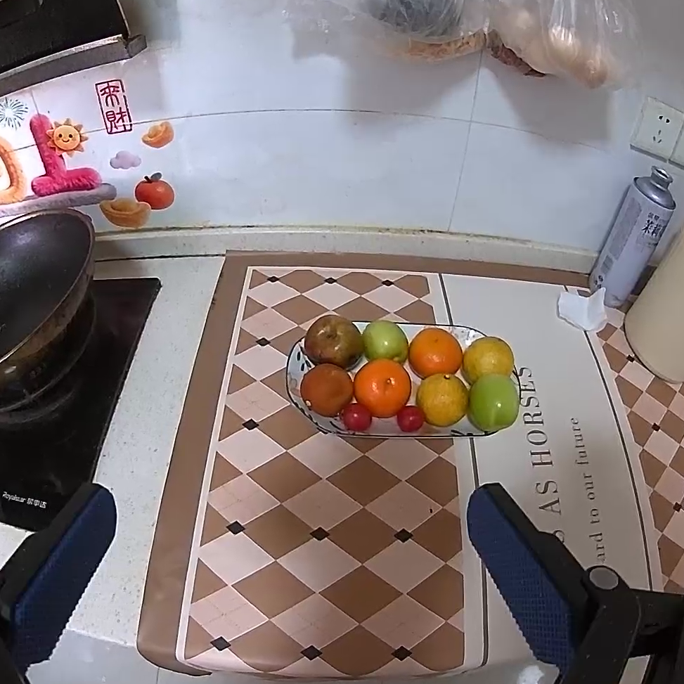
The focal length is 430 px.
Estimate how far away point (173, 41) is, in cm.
40.5
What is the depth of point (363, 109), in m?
0.473
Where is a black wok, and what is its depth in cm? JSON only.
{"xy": [2, 301], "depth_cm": 53.4}
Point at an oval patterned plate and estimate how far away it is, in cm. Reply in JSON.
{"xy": [299, 351], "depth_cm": 51.1}
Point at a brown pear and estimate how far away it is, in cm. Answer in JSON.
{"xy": [332, 340], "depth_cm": 46.5}
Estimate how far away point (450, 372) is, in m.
0.462
